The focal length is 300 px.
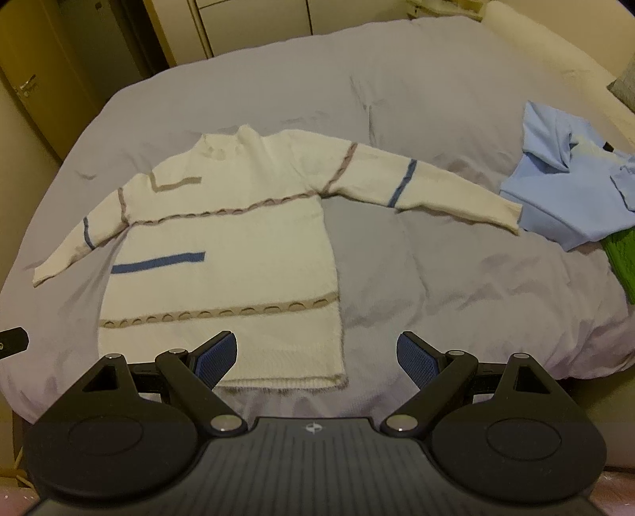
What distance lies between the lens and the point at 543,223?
1.466 ft

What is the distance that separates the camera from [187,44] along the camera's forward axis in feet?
4.80

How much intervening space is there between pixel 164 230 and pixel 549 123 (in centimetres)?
90.1

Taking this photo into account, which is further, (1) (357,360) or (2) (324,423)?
(1) (357,360)

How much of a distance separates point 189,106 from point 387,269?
2.680ft

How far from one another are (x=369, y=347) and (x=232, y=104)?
0.78m

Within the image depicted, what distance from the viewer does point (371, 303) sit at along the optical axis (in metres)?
0.45

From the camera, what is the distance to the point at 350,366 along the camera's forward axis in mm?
401

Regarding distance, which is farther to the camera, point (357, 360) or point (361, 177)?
point (361, 177)

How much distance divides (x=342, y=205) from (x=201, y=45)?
1954 millimetres

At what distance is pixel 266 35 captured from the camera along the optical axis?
1.59 metres

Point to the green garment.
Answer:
(621, 263)

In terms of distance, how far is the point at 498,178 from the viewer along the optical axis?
52.6 cm

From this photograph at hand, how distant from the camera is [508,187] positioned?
0.50m

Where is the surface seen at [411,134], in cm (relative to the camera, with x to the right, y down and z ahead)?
(20.2, -30.4, 58.7)

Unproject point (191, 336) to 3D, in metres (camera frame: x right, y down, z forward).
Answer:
(-0.209, 0.106, 0.438)

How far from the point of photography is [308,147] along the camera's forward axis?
634mm

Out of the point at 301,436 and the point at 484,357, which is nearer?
the point at 301,436
